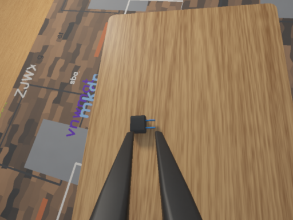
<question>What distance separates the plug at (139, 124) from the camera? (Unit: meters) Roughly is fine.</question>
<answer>Around 0.26 m.</answer>
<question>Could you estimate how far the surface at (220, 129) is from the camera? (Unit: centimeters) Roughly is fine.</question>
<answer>I'd estimate 26 cm.</answer>
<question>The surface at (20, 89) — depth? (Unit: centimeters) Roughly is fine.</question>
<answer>That's 35 cm.</answer>
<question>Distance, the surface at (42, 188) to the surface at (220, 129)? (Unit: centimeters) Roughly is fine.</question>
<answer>Somewhere around 32 cm.</answer>
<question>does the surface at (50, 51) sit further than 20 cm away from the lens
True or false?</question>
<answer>True.</answer>
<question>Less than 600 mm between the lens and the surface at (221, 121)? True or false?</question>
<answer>True.</answer>
